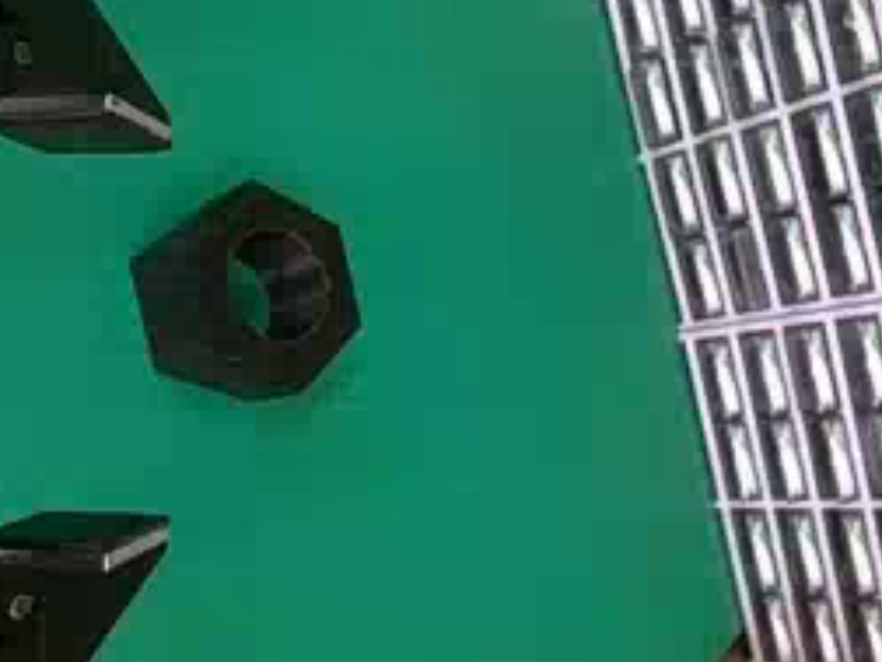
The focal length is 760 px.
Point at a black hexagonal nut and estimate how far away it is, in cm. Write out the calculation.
Pixel: (253, 236)
Endpoints: (143, 320), (347, 269)
Span in pixels = sqrt((347 - 143)^2 + (320 - 269)^2) = 210 px
Actual span ≈ 9.3 cm
Distance = focal length * actual span / span in pixels = 760 * 9.3 / 210 = 33.7 cm
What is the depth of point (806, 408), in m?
0.635
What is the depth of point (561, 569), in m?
0.529
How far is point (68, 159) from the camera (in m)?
0.322
